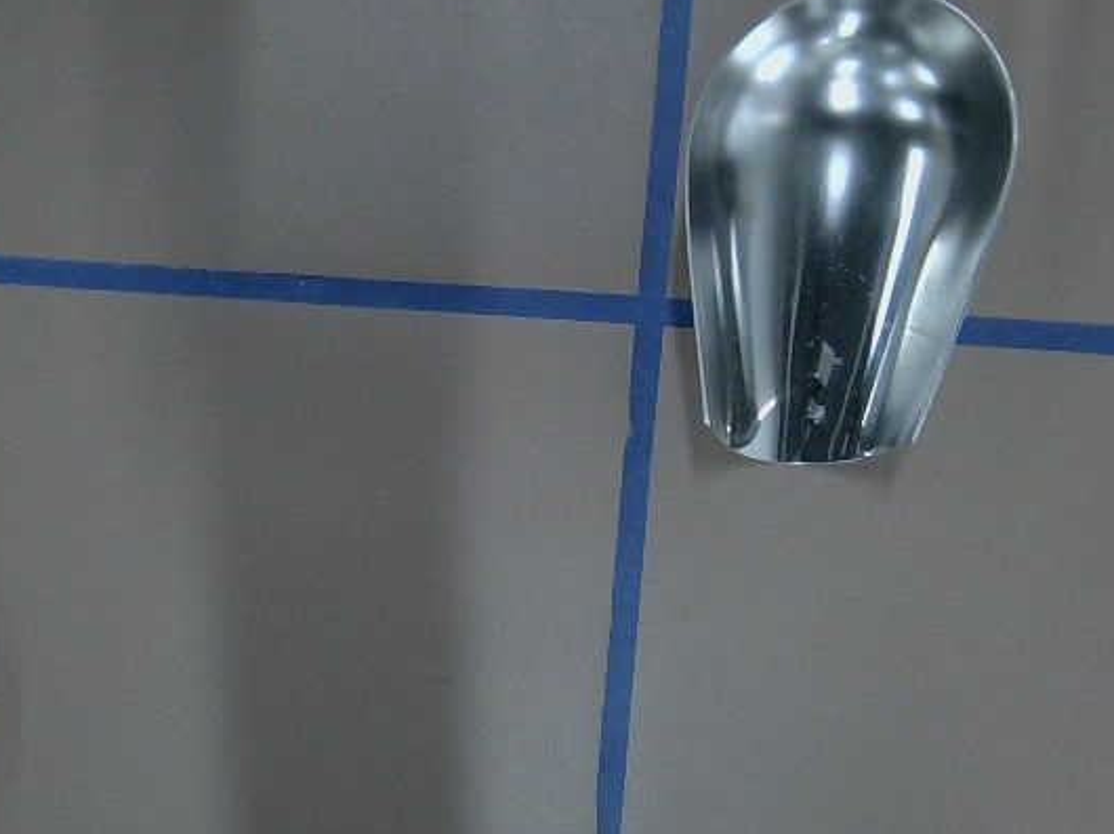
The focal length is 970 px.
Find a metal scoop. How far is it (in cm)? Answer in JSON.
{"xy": [856, 124], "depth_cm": 28.7}
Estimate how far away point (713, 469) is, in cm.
34.2
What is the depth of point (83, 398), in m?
0.355
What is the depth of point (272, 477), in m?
0.352
